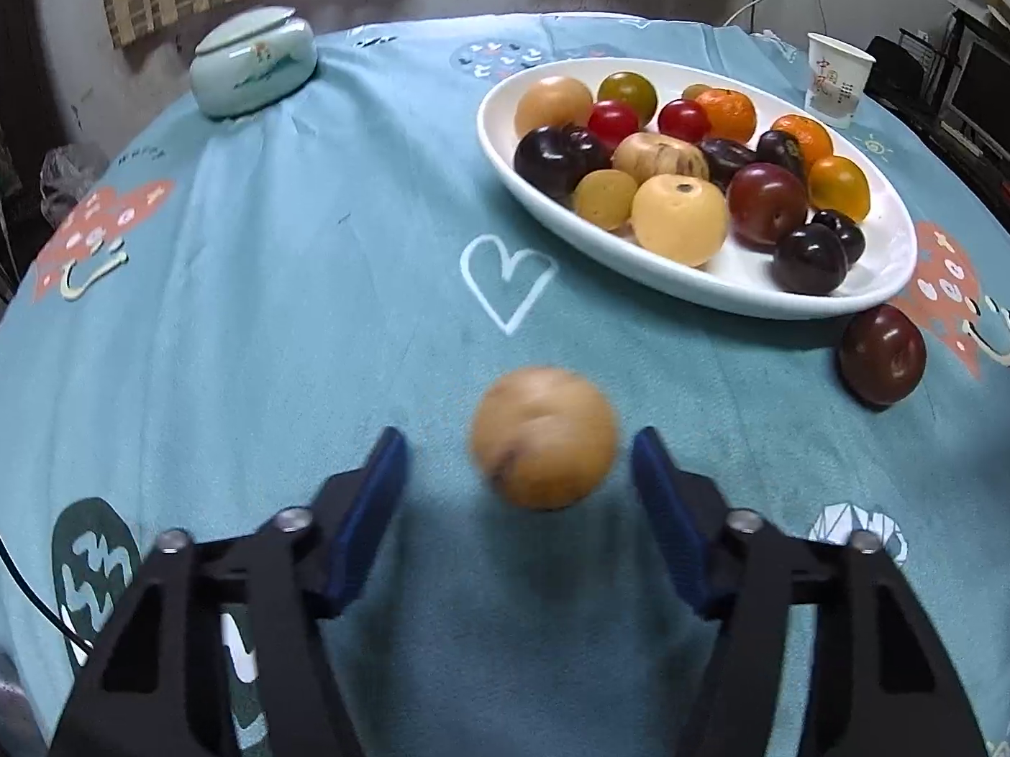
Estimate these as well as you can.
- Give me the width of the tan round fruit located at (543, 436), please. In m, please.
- 0.039 m
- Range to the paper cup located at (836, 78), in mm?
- 285 mm
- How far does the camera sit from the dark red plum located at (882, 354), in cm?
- 12.2 cm
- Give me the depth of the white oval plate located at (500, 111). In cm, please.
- 22.4 cm
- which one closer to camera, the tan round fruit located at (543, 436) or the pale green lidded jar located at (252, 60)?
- the tan round fruit
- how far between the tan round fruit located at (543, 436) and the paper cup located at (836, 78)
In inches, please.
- 16.8 in
